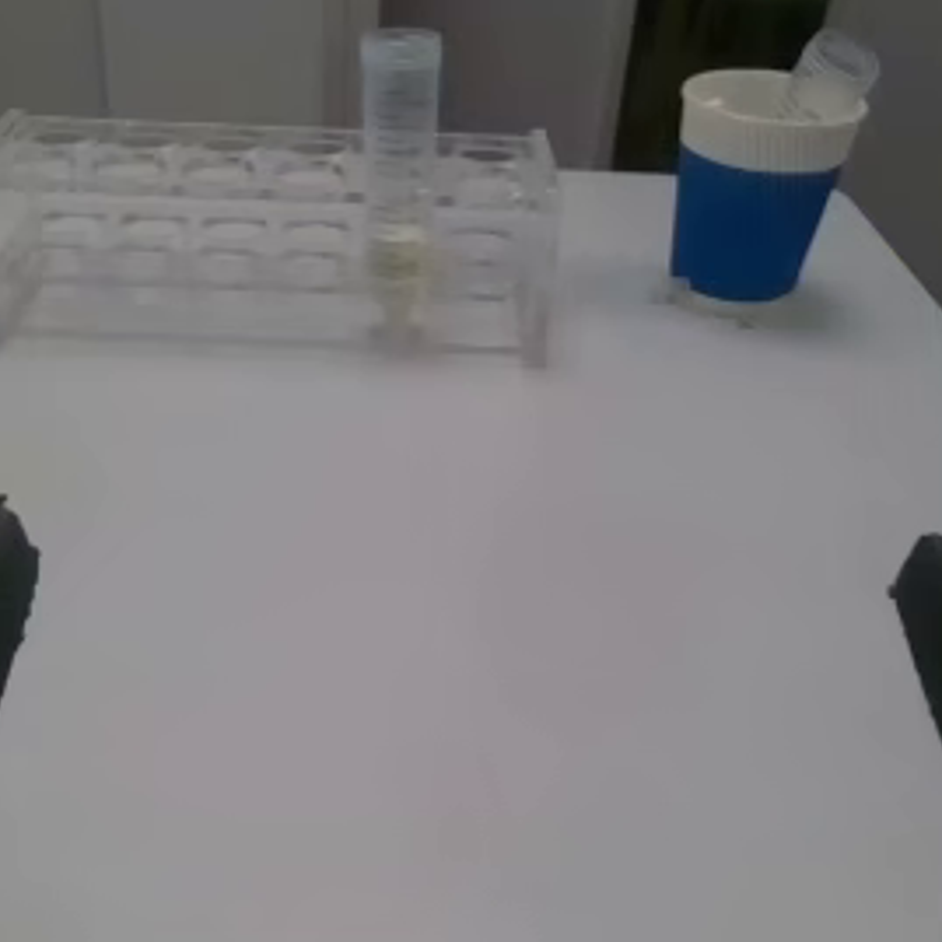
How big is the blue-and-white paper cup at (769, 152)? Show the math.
True size ≈ 10.0 cm
Opposite edges: (758, 302), (776, 71)
Apparent size = √((776 - 758)² + (302 - 71)²) = 232 px
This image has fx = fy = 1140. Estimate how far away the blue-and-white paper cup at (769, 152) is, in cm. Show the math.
Depth = focal length × true size / apparent size = 1140 × 10.0 / 232 = 49.1 cm
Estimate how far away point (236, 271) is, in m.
0.503
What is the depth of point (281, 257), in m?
0.484
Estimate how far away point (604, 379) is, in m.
0.472
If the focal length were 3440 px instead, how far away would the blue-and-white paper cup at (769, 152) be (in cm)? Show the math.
Depth = focal length × true size / apparent size = 3440 × 10.0 / 232 = 148.3 cm
